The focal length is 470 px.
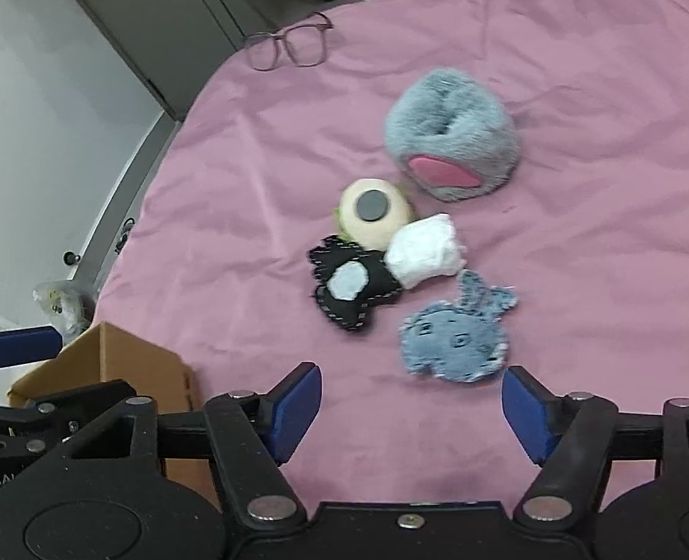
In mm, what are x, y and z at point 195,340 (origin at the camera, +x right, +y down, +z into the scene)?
(-124, 50, 375)

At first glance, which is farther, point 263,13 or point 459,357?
point 263,13

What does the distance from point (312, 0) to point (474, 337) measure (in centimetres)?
66.0

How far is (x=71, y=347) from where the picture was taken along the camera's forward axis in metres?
0.301

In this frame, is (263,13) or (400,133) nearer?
(400,133)

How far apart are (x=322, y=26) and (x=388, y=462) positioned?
0.445m

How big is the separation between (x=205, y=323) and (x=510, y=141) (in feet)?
0.904

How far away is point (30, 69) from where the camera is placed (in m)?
1.078

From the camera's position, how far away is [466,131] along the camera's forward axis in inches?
11.15

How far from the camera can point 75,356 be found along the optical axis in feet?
1.015

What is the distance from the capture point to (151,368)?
307 mm

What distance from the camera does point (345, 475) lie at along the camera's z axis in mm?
263

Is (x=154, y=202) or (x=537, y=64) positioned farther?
(x=154, y=202)

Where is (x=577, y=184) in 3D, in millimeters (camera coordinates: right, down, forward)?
(152, -63, 277)

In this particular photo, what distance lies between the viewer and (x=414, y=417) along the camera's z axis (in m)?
0.259

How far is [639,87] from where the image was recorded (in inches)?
11.28

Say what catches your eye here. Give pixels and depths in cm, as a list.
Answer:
- cream round plush (376, 211): 32.3 cm
- flat blue felt creature (455, 334): 24.8 cm
- white roll (426, 252): 28.2 cm
- fluffy grey paw cushion (451, 134): 28.7 cm
- cardboard box (111, 367): 27.3 cm
- black felt plush (349, 290): 30.5 cm

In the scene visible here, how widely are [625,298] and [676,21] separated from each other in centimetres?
27.9
